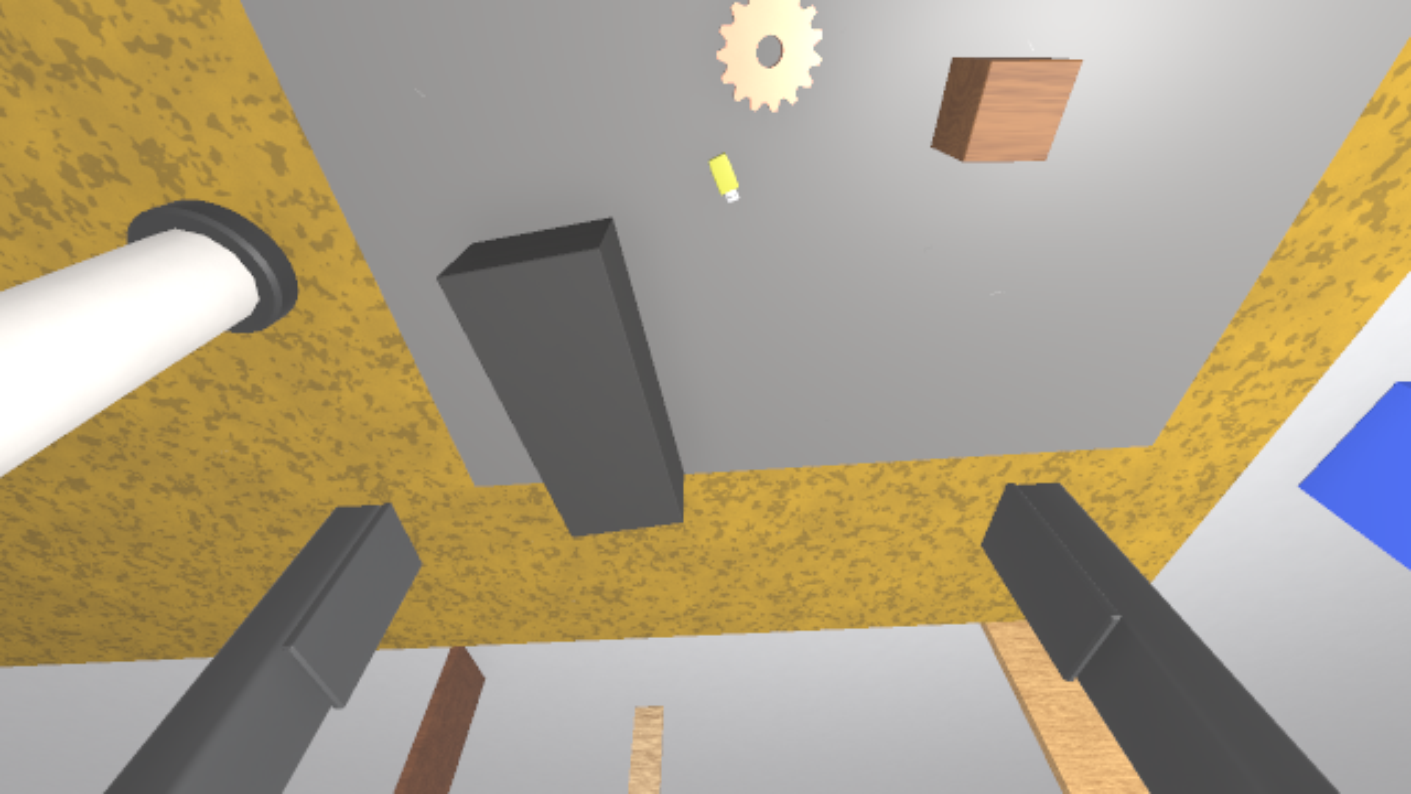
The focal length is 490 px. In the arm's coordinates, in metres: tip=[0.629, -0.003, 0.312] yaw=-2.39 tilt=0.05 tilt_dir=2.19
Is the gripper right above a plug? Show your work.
Plug: pixel (724, 177)
Spot straight below the gripper: (695, 175)
Gap right in the picture ≈ 0.018 m
Gap up in the picture ≈ -0.001 m
Picture right, in the arm's axes = (cos(yaw), sin(yaw)) = (cos(-2.39), sin(-2.39)) = (-0.731, -0.683)
Picture up, in the arm's axes = (-sin(yaw), cos(yaw)) = (0.683, -0.731)
Move = gap right * picture right + gap up * picture up = 0.018 * (-0.731, -0.683) + (-0.001) * (0.683, -0.731) = (-0.014, -0.012) m
Goal = tip + move = (0.629, -0.003) + (-0.014, -0.012) = (0.615, -0.015) m
Length of the move = sqrt((-0.014)^2 + (-0.012)^2) = 0.018 m
Lined up (within 0.02 m)? 0.018 < 0.02, so yes
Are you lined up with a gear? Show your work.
Gear: pixel (790, 60)
Spot straight below the gripper: (695, 175)
Gap right in the picture ≈ 0.055 m
Gap up in the picture ≈ 0.061 m
Picture right, in the arm's axes = (cos(yaw), sin(yaw)) = (cos(-2.39), sin(-2.39)) = (-0.731, -0.683)
Picture up, in the arm's axes = (-sin(yaw), cos(yaw)) = (0.683, -0.731)
Move = gap right * picture right + gap up * picture up = 0.055 * (-0.731, -0.683) + 0.061 * (0.683, -0.731) = (0.001, -0.082) m
Goal = tip + move = (0.629, -0.003) + (0.001, -0.082) = (0.630, -0.085) m
Length of the move = sqrt(0.001^2 + (-0.082)^2) = 0.082 m
Lined up (within 0.02 m)? 0.082 >= 0.02, so no
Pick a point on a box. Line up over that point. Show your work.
Box: pixel (574, 371)
Spot straight below the gripper: (695, 175)
Gap right in the picture ≈ -0.085 m
Gap up in the picture ≈ -0.109 m
Picture right, in the arm's axes = (cos(yaw), sin(yaw)) = (cos(-2.39), sin(-2.39)) = (-0.731, -0.683)
Picture up, in the arm's axes = (-sin(yaw), cos(yaw)) = (0.683, -0.731)
Move = gap right * picture right + gap up * picture up = -0.085 * (-0.731, -0.683) + (-0.109) * (0.683, -0.731) = (-0.012, 0.138) m
Goal = tip + move = (0.629, -0.003) + (-0.012, 0.138) = (0.617, 0.135) m
Length of the move = sqrt((-0.012)^2 + 0.138^2) = 0.139 m
Lined up before moving (within 0.02 m)? 0.139 >= 0.02, so no
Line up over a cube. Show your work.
Cube: pixel (1004, 106)
Spot straight below the gripper: (695, 175)
Gap right in the picture ≈ 0.164 m
Gap up in the picture ≈ 0.041 m
Picture right, in the arm's axes = (cos(yaw), sin(yaw)) = (cos(-2.39), sin(-2.39)) = (-0.731, -0.683)
Picture up, in the arm's axes = (-sin(yaw), cos(yaw)) = (0.683, -0.731)
Move = gap right * picture right + gap up * picture up = 0.164 * (-0.731, -0.683) + 0.041 * (0.683, -0.731) = (-0.092, -0.142) m
Goal = tip + move = (0.629, -0.003) + (-0.092, -0.142) = (0.537, -0.145) m
Length of the move = sqrt((-0.092)^2 + (-0.142)^2) = 0.169 m
Lined up before moving (within 0.02 m)? 0.169 >= 0.02, so no
